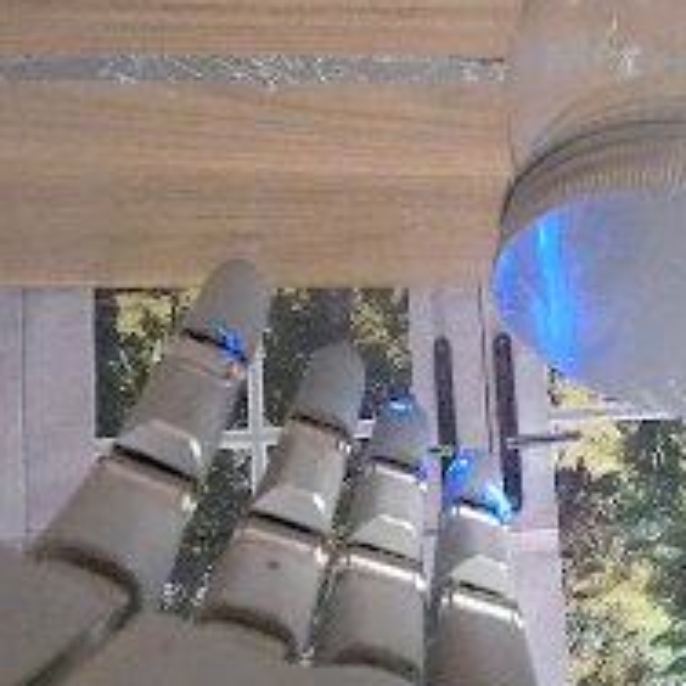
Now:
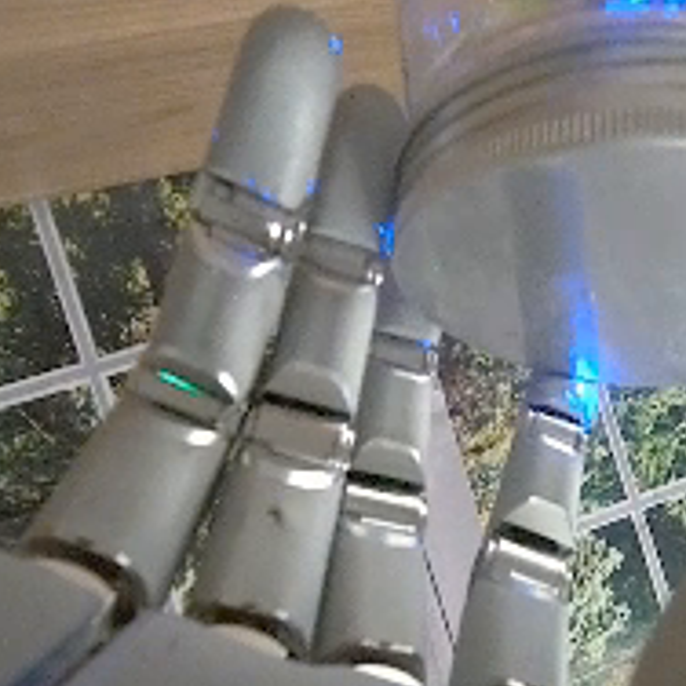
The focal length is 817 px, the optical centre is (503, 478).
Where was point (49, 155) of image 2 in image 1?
[269, 252]
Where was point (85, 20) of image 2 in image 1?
[322, 156]
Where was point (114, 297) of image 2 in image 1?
[290, 380]
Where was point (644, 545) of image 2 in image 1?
out of view
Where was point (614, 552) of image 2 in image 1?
out of view
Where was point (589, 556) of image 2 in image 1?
out of view
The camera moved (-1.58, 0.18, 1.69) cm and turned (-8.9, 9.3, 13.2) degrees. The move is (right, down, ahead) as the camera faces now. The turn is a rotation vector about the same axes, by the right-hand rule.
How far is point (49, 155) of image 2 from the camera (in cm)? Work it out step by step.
Match in image 1: (269, 252)
Lens distortion: small, but non-square pixels can throw off triangulation
Depth by eye ≈ 46.1 cm
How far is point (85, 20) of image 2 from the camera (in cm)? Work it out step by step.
Match in image 1: (322, 156)
Lens distortion: small, but non-square pixels can throw off triangulation
Depth by eye ≈ 35.7 cm
